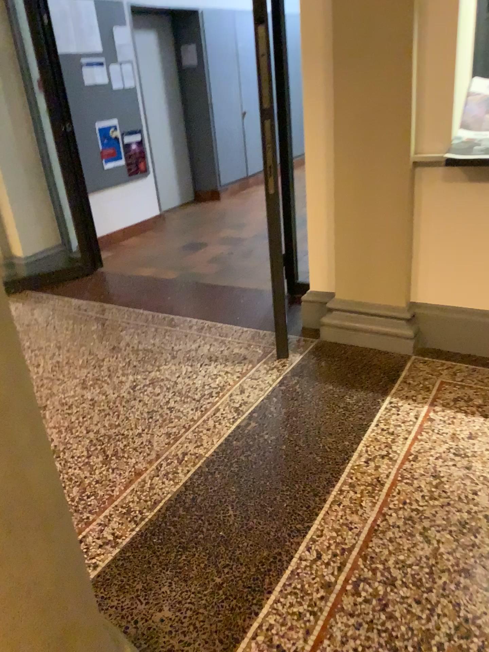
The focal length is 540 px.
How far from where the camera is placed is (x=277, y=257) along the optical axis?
3.09m

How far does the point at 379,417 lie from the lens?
235 centimetres

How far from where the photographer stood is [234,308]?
3.66 metres

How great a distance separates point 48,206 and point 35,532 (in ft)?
13.8

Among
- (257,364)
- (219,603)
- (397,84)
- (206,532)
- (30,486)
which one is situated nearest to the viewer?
(30,486)

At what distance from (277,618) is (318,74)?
2.29 m

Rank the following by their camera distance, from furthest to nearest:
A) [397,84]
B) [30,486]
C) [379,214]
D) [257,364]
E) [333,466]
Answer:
[257,364]
[379,214]
[397,84]
[333,466]
[30,486]

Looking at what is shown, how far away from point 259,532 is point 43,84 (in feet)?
12.1

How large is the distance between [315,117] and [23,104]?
271 centimetres

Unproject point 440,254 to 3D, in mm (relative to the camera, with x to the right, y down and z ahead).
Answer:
(988, -321, 2709)

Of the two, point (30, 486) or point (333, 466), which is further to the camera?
point (333, 466)

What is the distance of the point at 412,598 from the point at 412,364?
4.50 feet

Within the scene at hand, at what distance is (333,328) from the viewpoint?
3041 mm

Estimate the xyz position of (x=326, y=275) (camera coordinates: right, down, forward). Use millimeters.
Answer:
(464, -246, 3035)

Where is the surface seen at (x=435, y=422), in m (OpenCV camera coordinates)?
(0.81, 0.44, 2.27)

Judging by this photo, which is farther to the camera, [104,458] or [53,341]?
[53,341]

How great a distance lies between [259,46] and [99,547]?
80.9 inches

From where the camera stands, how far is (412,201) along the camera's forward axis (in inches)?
105

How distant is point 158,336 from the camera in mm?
3371

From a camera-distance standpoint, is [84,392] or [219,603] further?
[84,392]

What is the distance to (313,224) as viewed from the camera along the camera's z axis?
2984 mm

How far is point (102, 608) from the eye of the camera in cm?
156

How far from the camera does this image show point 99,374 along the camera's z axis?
9.76ft
